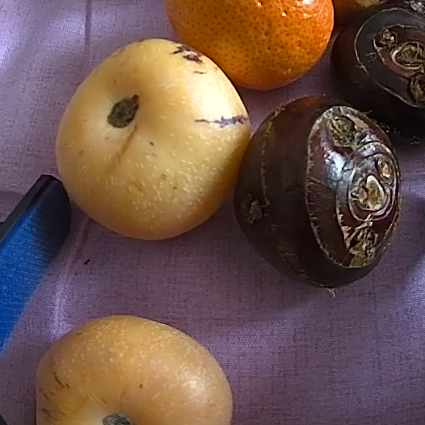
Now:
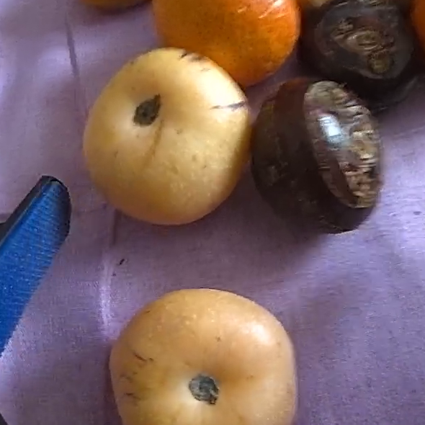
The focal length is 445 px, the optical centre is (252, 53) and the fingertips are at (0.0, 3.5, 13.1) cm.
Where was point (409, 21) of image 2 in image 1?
out of view
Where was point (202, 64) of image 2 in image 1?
[197, 65]
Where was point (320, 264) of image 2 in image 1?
[301, 310]
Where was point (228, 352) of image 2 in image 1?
[149, 400]
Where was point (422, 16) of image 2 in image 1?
out of view
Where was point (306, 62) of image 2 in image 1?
[338, 71]
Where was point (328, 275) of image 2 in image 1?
[307, 324]
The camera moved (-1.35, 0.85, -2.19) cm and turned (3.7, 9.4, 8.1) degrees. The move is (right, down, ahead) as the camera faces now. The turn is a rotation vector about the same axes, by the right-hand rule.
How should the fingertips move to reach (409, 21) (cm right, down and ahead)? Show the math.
Same point in image 1: out of view, so can't triangulate
Depth ≈ 15.1 cm
Right of the camera ≈ 5.6 cm
Down from the camera ≈ -1.2 cm
From the fingertips = (right, down, depth) − fingertips = (5.6, -1.2, 15.1) − (0.0, 3.5, 13.1) = (5.6, -4.7, 2.0) cm
If I closed now, would that point be between the fingertips? no
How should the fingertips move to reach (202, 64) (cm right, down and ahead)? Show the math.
Same point in image 1: (197, 65)
Lens distortion: small
With the camera's turn undone = (197, 65) rotated by (-3.7, -9.4, -8.1) degrees = (125, 108)
Disparity in x = 125 − 202 = -77 px
Pixels from centre = 125 − 252 = -127 px
Depth = (focal length × move right − pixels from centre × move ahead) ÷ disparity = (445 × (-1.35) − (-127) × (-2.19)) ÷ (-77) = (-600.75 − 278.13) ÷ (-77) = -878.88 ÷ (-77) = 11.4 cm
Right of the camera = (x − centre x) × depth ÷ focal length = (202 − 252) × 11.4 ÷ 445 = -1.3 cm
Down from the camera = (y − centre y) × depth ÷ focal length = (64 − 53) × 11.4 ÷ 445 = 0.3 cm
From the fingertips = (right, down, depth) − fingertips = (-1.3, 0.3, 11.4) − (0.0, 3.5, 13.1) = (-1.3, -3.2, -1.7) cm
If I closed now, would that point be between the fingertips? no
